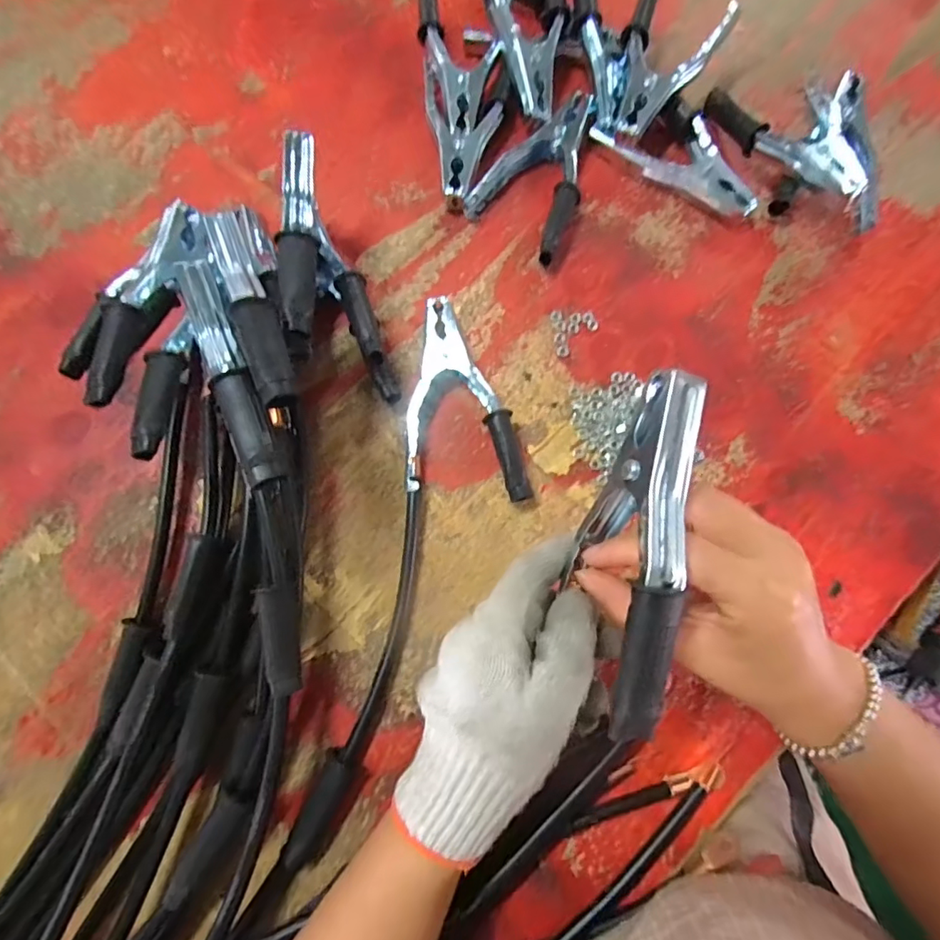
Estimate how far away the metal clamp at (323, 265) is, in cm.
34.3
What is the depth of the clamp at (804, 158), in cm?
40.2
